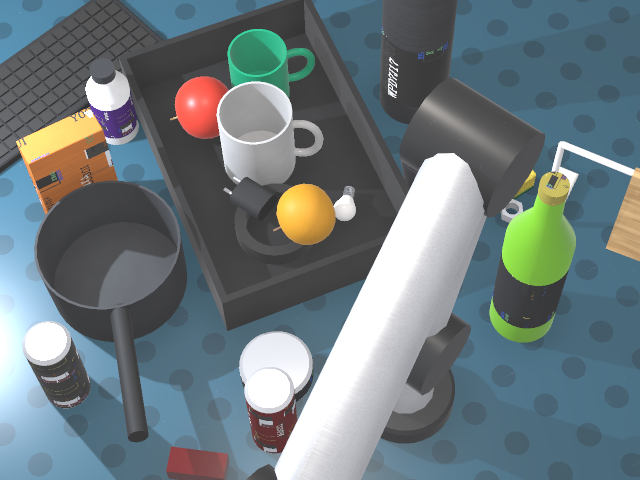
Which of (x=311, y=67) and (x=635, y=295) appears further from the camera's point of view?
(x=311, y=67)

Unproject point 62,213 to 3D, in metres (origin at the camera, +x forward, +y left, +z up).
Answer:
(1.599, 0.307, 0.032)

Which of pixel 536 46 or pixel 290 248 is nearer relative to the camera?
pixel 290 248

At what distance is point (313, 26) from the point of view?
5.728 feet

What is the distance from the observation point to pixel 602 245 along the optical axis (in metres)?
1.646

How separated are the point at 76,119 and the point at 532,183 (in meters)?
0.565

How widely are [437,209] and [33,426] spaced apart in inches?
25.32

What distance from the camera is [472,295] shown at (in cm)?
161.7

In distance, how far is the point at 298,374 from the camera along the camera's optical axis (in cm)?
153.5

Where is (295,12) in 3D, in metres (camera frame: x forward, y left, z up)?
(1.761, 0.032, 0.299)

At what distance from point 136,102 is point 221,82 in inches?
4.33

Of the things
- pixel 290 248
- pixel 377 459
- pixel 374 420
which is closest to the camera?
pixel 374 420

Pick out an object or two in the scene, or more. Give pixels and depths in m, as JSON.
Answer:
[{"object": "block", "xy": [197, 464], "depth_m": 1.496}, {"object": "can", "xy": [56, 364], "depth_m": 1.448}]

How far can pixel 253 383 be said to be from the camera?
142.4 cm

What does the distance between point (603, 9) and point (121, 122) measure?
0.669m

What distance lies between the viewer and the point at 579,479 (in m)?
1.505

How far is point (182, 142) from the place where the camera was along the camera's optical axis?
1727mm

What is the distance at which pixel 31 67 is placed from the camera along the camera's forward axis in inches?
69.74
